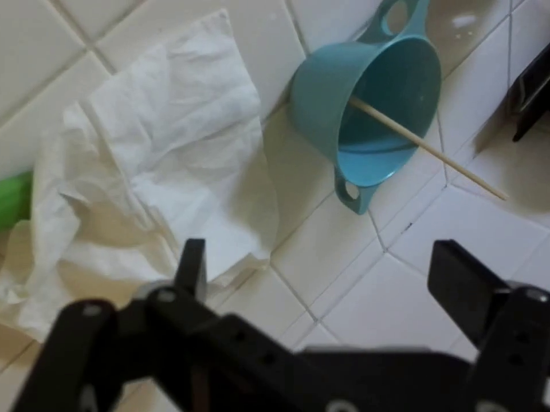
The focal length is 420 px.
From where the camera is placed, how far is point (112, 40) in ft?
0.682

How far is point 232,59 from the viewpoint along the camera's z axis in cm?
24.9

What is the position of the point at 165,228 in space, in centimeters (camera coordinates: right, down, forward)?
(-6.4, 1.3, 24.2)

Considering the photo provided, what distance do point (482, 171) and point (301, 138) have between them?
29.4 cm

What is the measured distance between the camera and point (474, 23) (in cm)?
39.3

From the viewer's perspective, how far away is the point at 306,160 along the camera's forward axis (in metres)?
0.339

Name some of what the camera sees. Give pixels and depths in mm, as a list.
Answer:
- wooden stick [427,147]: 305 mm

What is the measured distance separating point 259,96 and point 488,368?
0.229m

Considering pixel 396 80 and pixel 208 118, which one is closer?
pixel 208 118

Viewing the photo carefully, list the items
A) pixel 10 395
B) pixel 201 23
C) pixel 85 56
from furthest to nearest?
pixel 10 395 → pixel 201 23 → pixel 85 56

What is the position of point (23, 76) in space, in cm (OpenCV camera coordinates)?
(-11.9, -6.1, 19.0)

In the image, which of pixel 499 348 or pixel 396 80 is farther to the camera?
pixel 396 80

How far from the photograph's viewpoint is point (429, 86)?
288 mm

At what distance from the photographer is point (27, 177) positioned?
0.199 meters

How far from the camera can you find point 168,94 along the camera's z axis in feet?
0.739

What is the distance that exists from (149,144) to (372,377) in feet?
0.573

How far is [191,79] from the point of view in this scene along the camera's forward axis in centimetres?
23.4

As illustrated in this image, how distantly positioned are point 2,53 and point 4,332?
0.163 metres
